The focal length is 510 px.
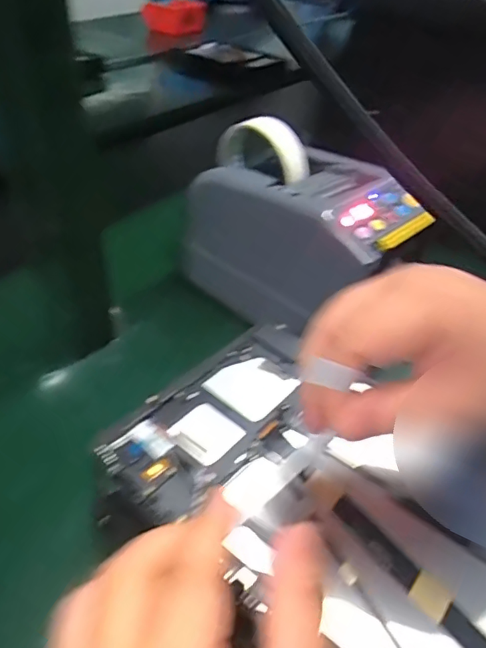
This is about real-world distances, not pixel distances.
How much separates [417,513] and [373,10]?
0.557m

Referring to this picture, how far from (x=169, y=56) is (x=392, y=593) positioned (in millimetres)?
1367

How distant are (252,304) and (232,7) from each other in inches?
73.25

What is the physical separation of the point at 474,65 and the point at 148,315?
1.442 ft

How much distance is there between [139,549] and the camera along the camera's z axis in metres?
0.171

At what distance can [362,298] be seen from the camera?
0.643 feet

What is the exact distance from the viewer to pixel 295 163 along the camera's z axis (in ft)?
1.339

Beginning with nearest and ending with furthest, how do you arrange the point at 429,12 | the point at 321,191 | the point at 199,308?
the point at 321,191 → the point at 199,308 → the point at 429,12

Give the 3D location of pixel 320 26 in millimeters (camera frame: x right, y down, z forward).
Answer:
(344, -1327, 2248)

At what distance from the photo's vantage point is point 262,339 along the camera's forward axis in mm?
322

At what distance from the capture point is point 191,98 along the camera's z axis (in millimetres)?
1356

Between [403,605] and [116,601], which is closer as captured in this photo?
[116,601]

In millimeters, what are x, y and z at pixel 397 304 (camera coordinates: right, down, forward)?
(57, -7, 186)

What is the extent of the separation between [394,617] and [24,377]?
0.300 metres

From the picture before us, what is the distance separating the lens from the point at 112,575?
0.165m

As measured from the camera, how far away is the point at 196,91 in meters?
1.333

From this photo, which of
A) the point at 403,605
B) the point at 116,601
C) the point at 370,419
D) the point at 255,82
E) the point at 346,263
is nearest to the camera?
the point at 116,601

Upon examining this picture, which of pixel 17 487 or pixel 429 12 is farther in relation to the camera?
pixel 429 12

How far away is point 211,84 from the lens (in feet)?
4.290

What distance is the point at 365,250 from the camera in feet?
1.109

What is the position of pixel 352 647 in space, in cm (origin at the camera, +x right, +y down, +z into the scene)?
(4.2, 12.4, 19.4)

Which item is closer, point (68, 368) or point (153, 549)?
point (153, 549)

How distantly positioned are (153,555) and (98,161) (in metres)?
0.262
